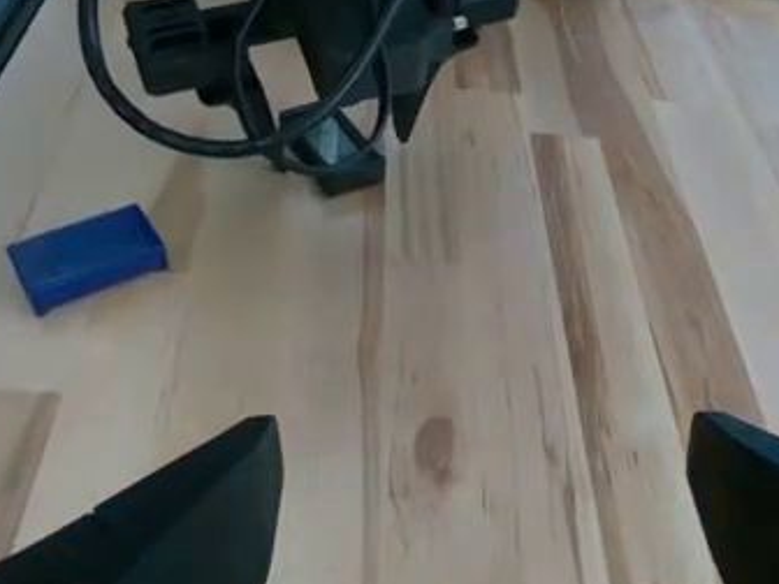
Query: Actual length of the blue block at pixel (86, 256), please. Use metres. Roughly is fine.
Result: approximately 0.06 m
